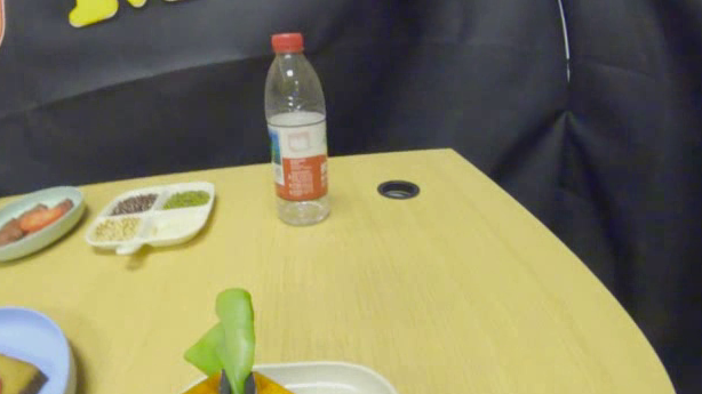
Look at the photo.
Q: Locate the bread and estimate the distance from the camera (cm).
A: x=9, y=379, 14.3 centimetres
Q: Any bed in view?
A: No.
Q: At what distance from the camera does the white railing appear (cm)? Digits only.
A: White railing not found.
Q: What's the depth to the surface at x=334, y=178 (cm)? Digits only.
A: 57.2
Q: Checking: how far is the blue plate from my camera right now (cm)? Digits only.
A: 20.3
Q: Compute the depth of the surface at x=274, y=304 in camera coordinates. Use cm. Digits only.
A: 29.5
